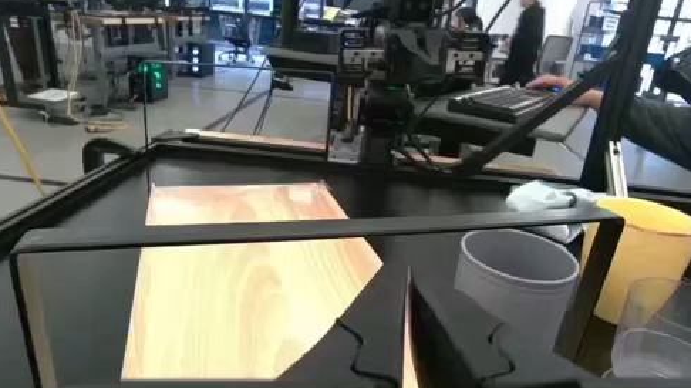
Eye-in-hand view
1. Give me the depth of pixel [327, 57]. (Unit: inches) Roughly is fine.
About 45 in from the camera.
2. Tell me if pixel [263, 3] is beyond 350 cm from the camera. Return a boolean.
true
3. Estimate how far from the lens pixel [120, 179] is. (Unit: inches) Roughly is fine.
26 in or so.
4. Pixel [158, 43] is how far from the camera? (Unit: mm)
Pixel [158, 43] sits about 4699 mm away.
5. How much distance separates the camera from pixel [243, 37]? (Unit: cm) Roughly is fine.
It's 489 cm away.
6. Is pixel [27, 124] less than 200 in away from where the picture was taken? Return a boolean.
true
